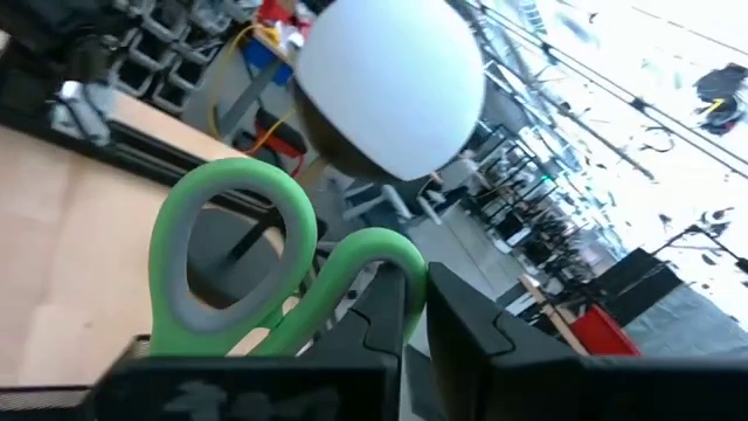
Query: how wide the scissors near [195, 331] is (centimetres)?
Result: Probably around 4.0 centimetres.
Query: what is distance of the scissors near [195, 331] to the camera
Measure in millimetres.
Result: Its depth is about 96 millimetres.
